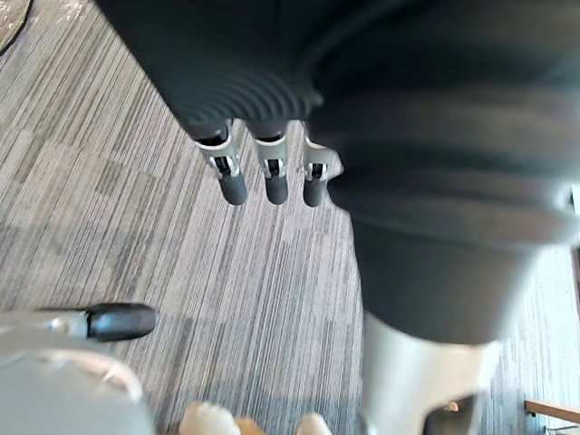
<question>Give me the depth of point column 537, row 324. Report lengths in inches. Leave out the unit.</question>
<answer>40.1</answer>
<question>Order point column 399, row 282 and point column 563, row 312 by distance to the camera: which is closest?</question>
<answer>point column 399, row 282</answer>
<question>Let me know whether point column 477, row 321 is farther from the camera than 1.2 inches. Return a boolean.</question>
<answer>True</answer>
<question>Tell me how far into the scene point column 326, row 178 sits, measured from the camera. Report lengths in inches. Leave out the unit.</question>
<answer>6.5</answer>
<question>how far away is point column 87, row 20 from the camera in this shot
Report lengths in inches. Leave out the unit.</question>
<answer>23.2</answer>
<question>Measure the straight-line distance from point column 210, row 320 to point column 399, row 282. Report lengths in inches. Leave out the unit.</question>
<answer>22.7</answer>
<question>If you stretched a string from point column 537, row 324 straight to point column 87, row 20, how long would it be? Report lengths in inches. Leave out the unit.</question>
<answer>64.2</answer>
